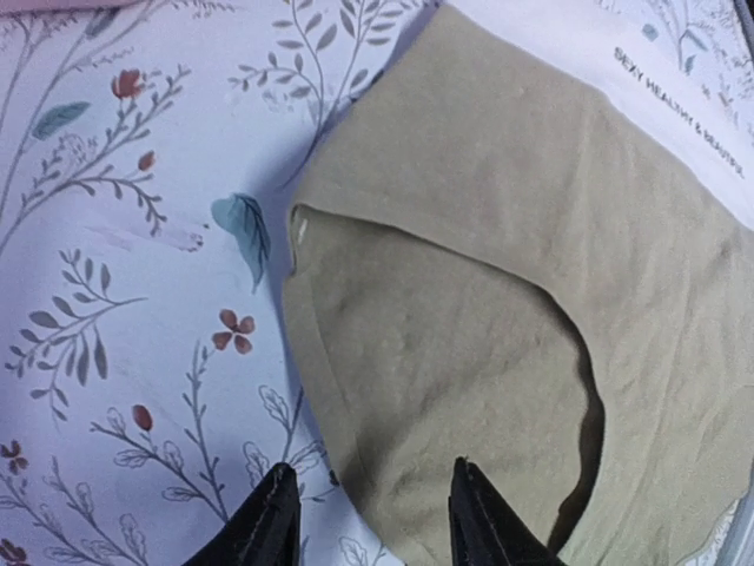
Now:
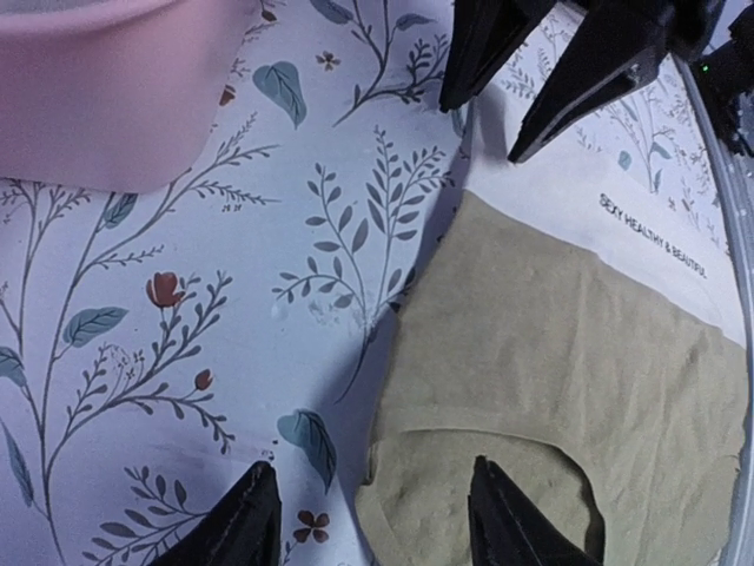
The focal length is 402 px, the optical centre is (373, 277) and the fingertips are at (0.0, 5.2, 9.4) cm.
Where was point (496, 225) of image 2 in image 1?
[480, 39]
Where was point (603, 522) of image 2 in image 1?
[604, 413]
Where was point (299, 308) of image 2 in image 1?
[253, 96]
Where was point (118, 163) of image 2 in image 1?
out of view
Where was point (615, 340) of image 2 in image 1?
[628, 196]
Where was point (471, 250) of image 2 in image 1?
[448, 56]
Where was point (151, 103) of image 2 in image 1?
out of view
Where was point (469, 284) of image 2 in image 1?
[443, 88]
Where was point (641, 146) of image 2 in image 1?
[671, 28]
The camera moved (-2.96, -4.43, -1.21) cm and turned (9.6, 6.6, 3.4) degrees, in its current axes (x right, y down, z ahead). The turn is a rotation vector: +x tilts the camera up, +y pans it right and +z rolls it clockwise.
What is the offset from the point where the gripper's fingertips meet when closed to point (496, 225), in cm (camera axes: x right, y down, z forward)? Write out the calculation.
Match in image 1: (480, 39)
Lens distortion: too large to triangulate
Depth by eye ~ 15.2 cm
Right of the camera ~ 4.8 cm
Down from the camera ~ -2.0 cm
From the fingertips = (right, down, depth) - fingertips = (4.8, -2.0, 15.2) - (0.0, 5.2, 9.4) = (4.8, -7.2, 5.8) cm
If I closed now, would that point be between the fingertips? no
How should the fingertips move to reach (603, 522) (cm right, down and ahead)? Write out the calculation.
Match in image 1: (604, 413)
Lens distortion: too large to triangulate
Depth by eye ~ 14.2 cm
Right of the camera ~ 10.7 cm
Down from the camera ~ 11.4 cm
From the fingertips = (right, down, depth) - fingertips = (10.7, 11.4, 14.2) - (0.0, 5.2, 9.4) = (10.7, 6.2, 4.8) cm
If I closed now, would that point be between the fingertips? no
